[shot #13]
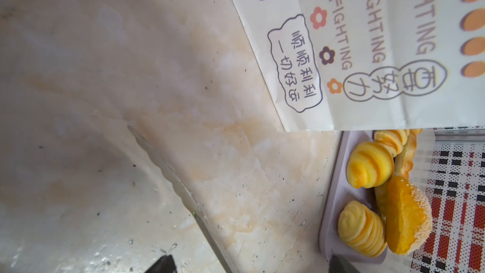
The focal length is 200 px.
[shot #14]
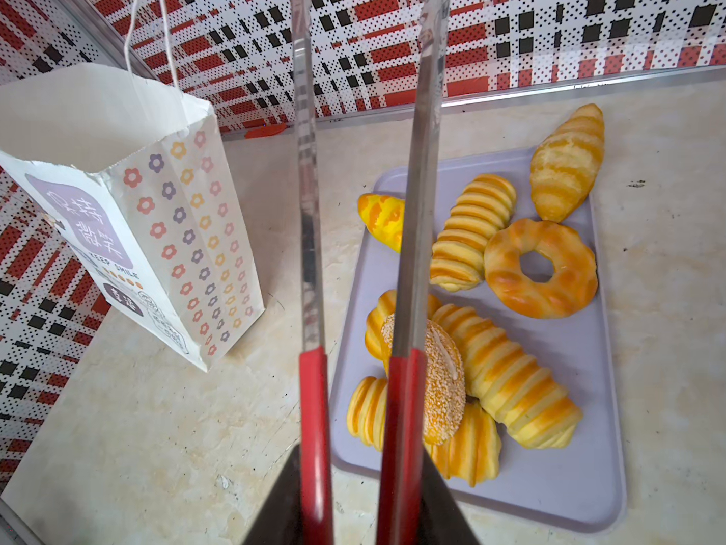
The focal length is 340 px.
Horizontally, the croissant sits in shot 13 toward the right.
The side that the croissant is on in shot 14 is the right.
